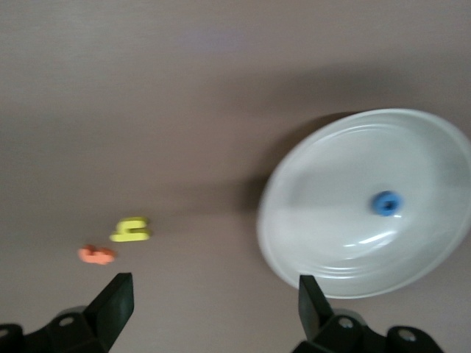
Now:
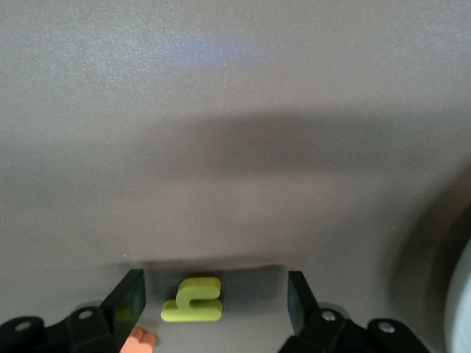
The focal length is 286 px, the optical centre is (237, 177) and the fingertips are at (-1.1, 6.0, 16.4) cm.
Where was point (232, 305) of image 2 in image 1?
[159, 229]
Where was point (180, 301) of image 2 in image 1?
[121, 230]
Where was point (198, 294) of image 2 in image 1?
[131, 225]
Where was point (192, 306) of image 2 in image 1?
[129, 232]
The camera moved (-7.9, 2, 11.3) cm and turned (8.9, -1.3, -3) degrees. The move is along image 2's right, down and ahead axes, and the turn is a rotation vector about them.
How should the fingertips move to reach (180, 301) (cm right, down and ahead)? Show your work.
Same point in image 1: (121, 230)
Lens distortion: small
Without the rotation = (121, 230) rotated by (-8.9, 1.3, 3) degrees = (120, 271)
Shift in x = 120 - 180 = -60 px
Pixels from centre = 120 - 237 = -117 px
Depth = (focal length * move right - pixels from centre * move ahead) / shift = (286 * (-7.9) - (-117) * 11.3) / (-60) = (-2259.4 - (-1322.1)) / (-60) = -937.3 / (-60) = 15.6 cm
Right of the camera = (x - centre x) * depth / focal length = (180 - 237) * 15.6 / 286 = -3.1 cm
Down from the camera = (y - centre y) * depth / focal length = (301 - 177) * 15.6 / 286 = 6.8 cm
From the fingertips = (right, down, depth) - fingertips = (-3.1, 6.8, 15.6) - (-1.1, 6.0, 16.4) = (-2.0, 0.8, -0.8) cm
Is that point where the fingertips would close? maybe
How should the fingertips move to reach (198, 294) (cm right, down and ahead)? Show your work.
Same point in image 1: (131, 225)
Lens distortion: small
Without the rotation = (131, 225) rotated by (-8.9, 1.3, 3) degrees = (131, 266)
Shift in x = 131 - 198 = -67 px
Pixels from centre = 131 - 237 = -106 px
Depth = (focal length * move right - pixels from centre * move ahead) / shift = (286 * (-7.9) - (-106) * 11.3) / (-67) = (-2259.4 - (-1197.8)) / (-67) = -1061.6 / (-67) = 15.8 cm
Right of the camera = (x - centre x) * depth / focal length = (198 - 237) * 15.8 / 286 = -2.2 cm
Down from the camera = (y - centre y) * depth / focal length = (294 - 177) * 15.8 / 286 = 6.5 cm
From the fingertips = (right, down, depth) - fingertips = (-2.2, 6.5, 15.8) - (-1.1, 6.0, 16.4) = (-1.1, 0.5, -0.6) cm
Is that point where the fingertips would close? yes
